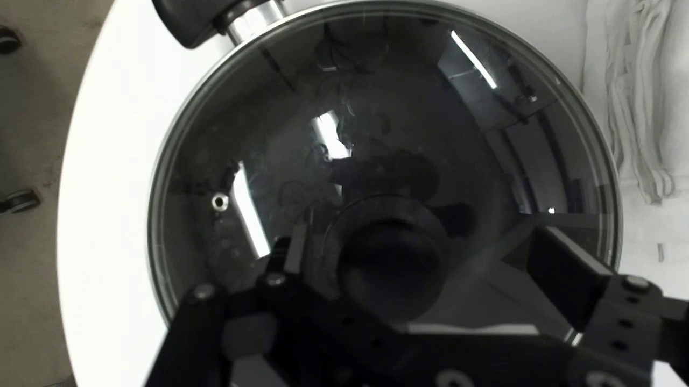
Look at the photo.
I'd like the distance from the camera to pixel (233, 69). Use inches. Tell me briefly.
From the lens, pixel (233, 69) is about 7.9 inches away.
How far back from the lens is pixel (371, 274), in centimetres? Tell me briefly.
From the lens, pixel (371, 274) is about 16.4 centimetres away.
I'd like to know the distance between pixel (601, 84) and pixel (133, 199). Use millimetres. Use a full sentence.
Measured in 3D, the distance from pixel (601, 84) to pixel (133, 199) is 376 millimetres.
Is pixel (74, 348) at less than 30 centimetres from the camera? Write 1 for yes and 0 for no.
0
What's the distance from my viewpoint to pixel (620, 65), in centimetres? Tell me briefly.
Looking through the camera, pixel (620, 65) is about 27.8 centimetres away.
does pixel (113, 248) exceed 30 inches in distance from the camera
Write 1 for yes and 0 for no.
0
